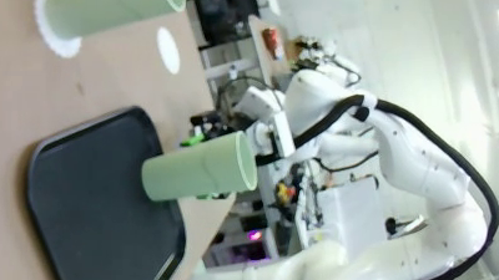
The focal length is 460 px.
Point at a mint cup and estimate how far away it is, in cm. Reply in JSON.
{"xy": [217, 166], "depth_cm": 63.4}
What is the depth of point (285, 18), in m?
4.90
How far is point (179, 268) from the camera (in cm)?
73.1
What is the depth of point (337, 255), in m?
0.98
